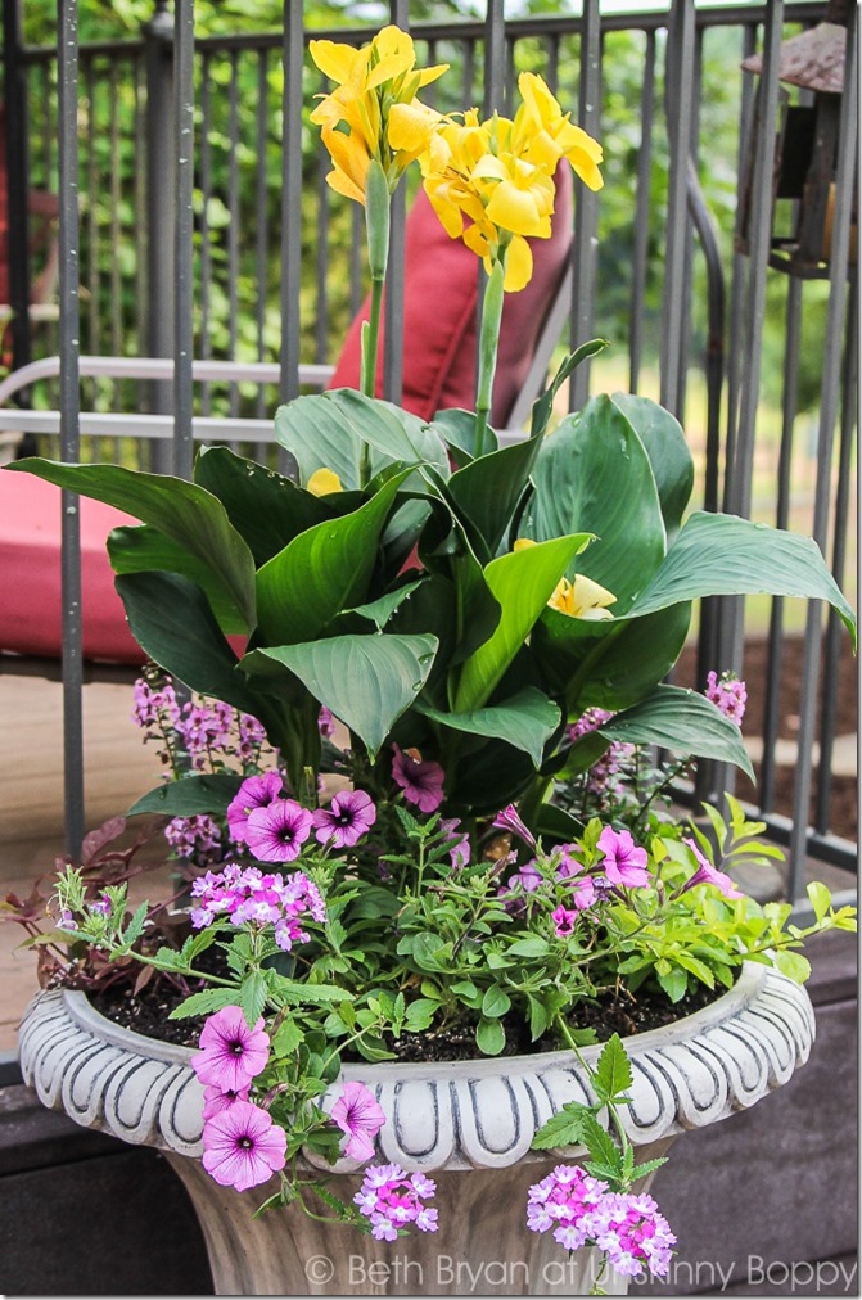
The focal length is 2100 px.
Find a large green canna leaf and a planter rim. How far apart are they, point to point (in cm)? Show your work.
Large green canna leaf: pixel (601, 499), depth ≈ 152.8 cm
Planter rim: pixel (472, 1066), depth ≈ 138.8 cm
Offset in the image plane ≈ 39.7 cm
Depth offset = 152.8 - 138.8 = 14.0 cm
Total distance = √(offset in the image plane² + depth offset²) = √(39.7² + 14.0²) = 42.1 cm
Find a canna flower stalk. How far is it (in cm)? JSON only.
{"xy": [374, 143], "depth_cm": 139.7}
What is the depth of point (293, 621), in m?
1.438
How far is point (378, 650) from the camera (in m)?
1.356
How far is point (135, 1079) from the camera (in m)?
1.405
